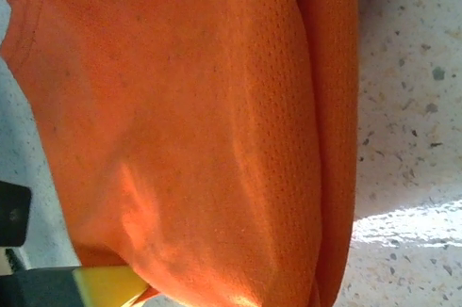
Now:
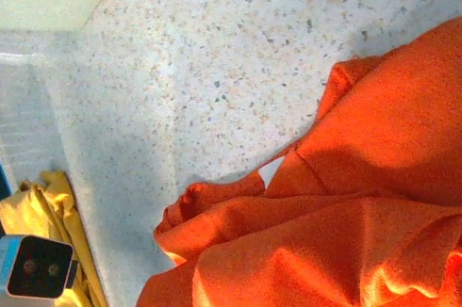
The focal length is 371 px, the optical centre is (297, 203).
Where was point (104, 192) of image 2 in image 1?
out of view
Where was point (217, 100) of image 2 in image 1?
out of view
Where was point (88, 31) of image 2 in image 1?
out of view
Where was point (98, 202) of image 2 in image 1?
out of view
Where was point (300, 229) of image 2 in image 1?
out of view
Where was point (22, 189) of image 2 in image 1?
out of view
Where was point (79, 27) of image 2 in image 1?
out of view
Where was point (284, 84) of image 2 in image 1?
out of view
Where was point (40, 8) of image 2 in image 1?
out of view
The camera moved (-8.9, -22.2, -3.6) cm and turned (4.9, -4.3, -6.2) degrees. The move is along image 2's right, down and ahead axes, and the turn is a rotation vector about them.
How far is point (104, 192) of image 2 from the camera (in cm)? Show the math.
Same point in image 1: out of view, so can't triangulate
Estimated depth ≈ 36.1 cm
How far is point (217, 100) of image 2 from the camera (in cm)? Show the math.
Same point in image 1: out of view, so can't triangulate
Estimated depth ≈ 21.6 cm
